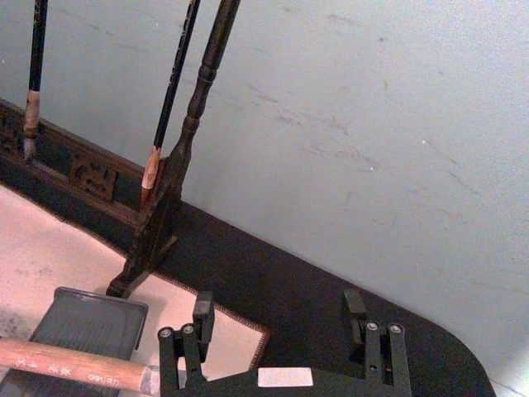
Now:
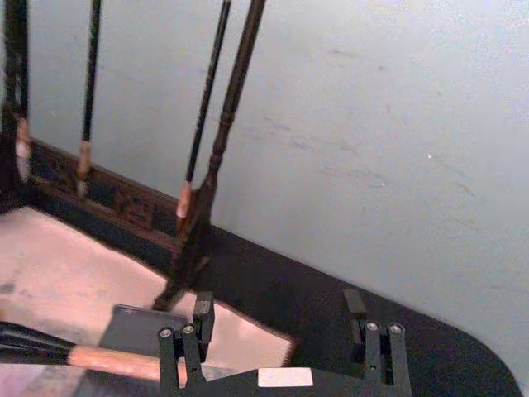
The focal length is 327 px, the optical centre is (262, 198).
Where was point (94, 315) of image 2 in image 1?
[34, 299]
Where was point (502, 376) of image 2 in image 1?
[475, 372]
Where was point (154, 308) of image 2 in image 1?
[108, 293]
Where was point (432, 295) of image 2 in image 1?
[412, 288]
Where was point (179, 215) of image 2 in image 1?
[144, 186]
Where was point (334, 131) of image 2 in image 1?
[324, 106]
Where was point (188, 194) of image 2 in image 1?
[155, 162]
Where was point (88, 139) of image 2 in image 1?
[37, 89]
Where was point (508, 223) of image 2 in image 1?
[497, 218]
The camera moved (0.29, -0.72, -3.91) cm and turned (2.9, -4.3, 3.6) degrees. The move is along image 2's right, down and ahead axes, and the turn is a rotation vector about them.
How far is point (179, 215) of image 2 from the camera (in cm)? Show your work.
Same point in image 1: (144, 186)
Lens distortion: small
Without the rotation = (144, 186) rotated by (-2.9, 4.3, -3.6) degrees = (171, 209)
Parallax in x = 171 - 179 = -8 px, too small to triangulate
Estimated depth ≈ 31.8 cm
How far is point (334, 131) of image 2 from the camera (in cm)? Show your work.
Same point in image 1: (324, 106)
Lens distortion: small
Without the rotation = (324, 106) rotated by (-2.9, 4.3, -3.6) degrees = (343, 118)
Parallax in y = 118 - 131 = -13 px
Pixels from centre = 118 - 198 = -80 px
Depth = (focal length * move down - pixels from centre * move ahead) / parallax = (327 * (-0.72) - (-80) * (-3.91)) / (-13) = (-235.44 - 312.8) / (-13) = -548.24 / (-13) = 42.2 cm
